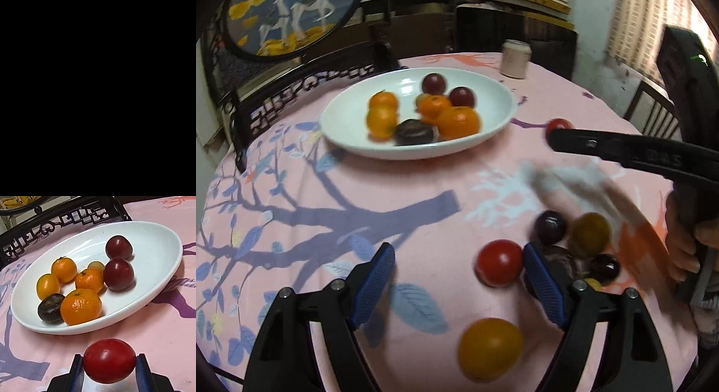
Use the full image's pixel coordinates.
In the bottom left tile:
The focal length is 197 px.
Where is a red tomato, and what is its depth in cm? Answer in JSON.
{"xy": [109, 364], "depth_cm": 10.9}
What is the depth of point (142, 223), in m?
0.312
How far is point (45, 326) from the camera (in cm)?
22.8
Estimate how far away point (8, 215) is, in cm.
38.8
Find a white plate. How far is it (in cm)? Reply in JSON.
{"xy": [155, 236], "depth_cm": 28.7}
